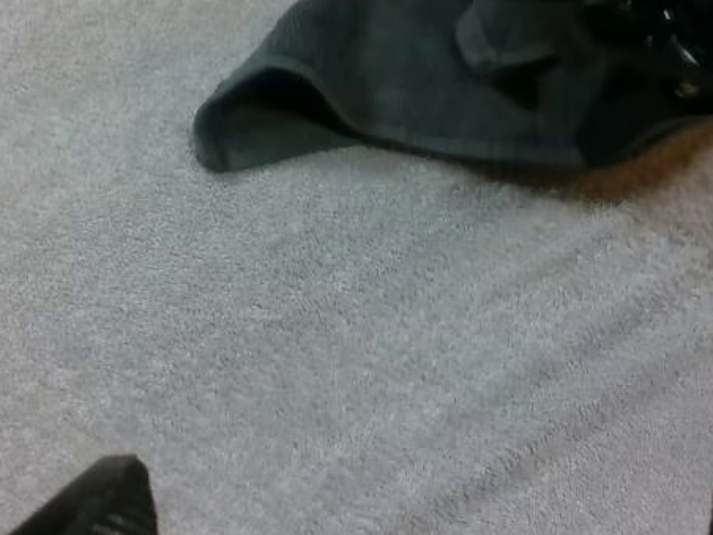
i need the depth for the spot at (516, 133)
Depth: 451 mm.
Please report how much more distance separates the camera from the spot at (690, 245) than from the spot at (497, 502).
Around 80 mm, I think.
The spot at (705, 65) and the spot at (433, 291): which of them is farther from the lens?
The spot at (433, 291) is more distant.
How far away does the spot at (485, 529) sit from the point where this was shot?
The depth is 374 mm.
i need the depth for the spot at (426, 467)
That's 385 mm.
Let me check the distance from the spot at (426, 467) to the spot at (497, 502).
My estimate is 31 mm.
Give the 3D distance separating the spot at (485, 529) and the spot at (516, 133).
Around 185 mm.
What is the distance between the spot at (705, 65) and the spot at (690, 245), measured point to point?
About 118 mm.
